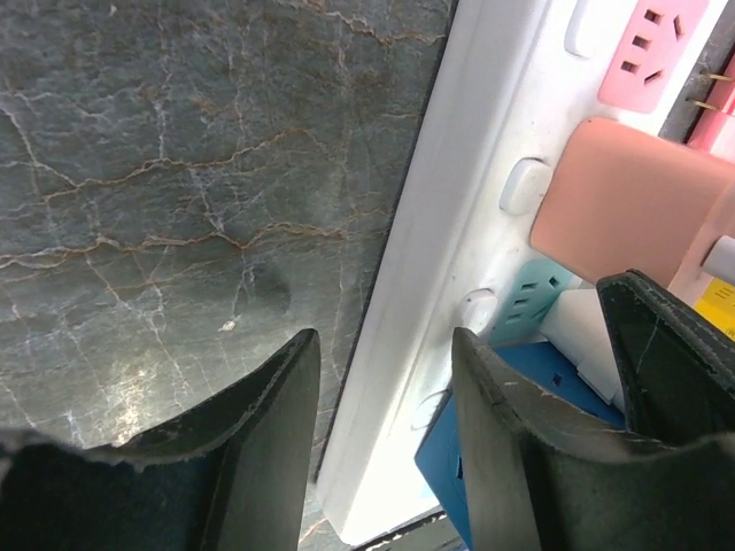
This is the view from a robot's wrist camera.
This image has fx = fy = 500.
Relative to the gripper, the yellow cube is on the right.
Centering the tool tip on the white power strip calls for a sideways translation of 0.03 m right.
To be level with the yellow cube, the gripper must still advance 0.11 m.
